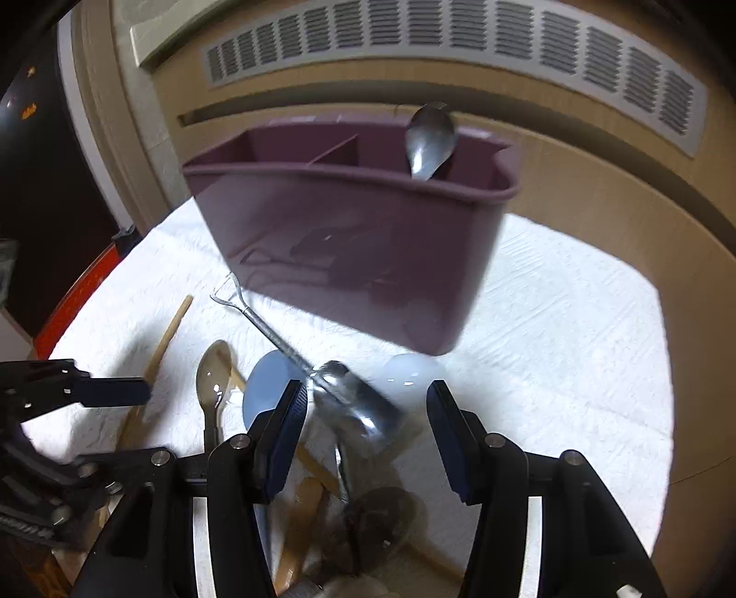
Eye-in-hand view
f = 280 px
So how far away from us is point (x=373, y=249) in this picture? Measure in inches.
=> 4.6 in, roughly.
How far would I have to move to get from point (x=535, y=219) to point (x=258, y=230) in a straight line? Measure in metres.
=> Around 0.248 m.
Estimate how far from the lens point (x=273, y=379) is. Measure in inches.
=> Point (x=273, y=379) sits about 5.6 in away.
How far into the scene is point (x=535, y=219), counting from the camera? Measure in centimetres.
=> That's 23.3 cm.
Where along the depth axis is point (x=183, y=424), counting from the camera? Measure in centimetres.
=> Around 14.2 cm.
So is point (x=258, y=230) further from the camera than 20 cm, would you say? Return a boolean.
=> False
